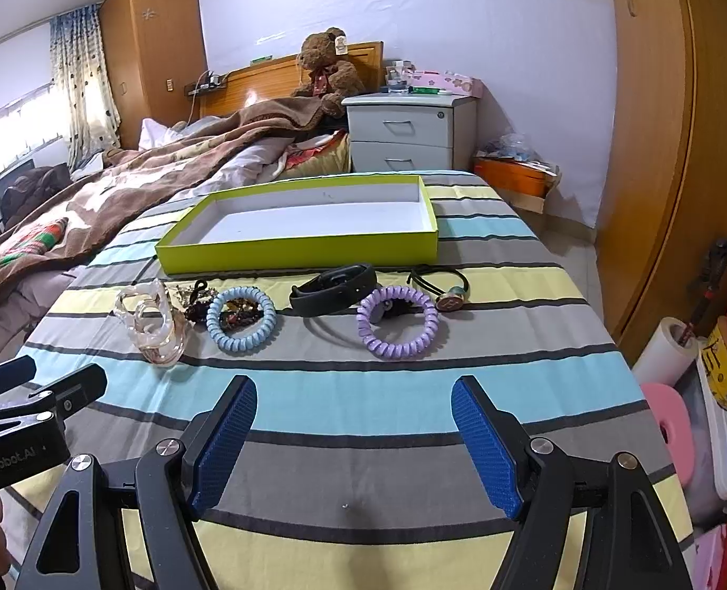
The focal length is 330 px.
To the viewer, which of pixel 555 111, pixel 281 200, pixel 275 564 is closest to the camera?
pixel 275 564

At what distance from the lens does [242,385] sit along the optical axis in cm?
10.1

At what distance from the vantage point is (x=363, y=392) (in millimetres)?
181

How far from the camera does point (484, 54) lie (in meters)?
1.038

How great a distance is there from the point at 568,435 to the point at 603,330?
0.103 metres

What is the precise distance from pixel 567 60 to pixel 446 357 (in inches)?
56.81

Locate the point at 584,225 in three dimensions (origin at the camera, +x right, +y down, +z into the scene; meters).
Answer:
(1.019, -0.322, 1.218)

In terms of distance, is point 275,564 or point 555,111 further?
point 555,111

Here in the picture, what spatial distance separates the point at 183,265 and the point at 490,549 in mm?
331

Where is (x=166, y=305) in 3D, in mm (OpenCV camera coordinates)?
(-141, 8, 204)

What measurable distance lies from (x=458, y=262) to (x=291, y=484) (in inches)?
8.67

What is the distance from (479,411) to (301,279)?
20.6cm

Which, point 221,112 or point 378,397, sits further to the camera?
point 221,112

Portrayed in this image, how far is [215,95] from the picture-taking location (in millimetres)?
1745

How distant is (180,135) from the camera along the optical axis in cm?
144.4

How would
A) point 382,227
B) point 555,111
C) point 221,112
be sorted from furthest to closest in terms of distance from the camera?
point 221,112 → point 555,111 → point 382,227

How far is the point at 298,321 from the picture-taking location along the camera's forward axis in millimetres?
232

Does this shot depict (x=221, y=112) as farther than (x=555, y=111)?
Yes

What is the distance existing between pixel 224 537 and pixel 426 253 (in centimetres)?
24.6

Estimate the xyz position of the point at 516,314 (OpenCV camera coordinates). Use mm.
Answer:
(113, 14, 221)

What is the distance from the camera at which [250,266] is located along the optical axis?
0.930ft

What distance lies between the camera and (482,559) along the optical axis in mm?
100

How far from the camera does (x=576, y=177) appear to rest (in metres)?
1.138
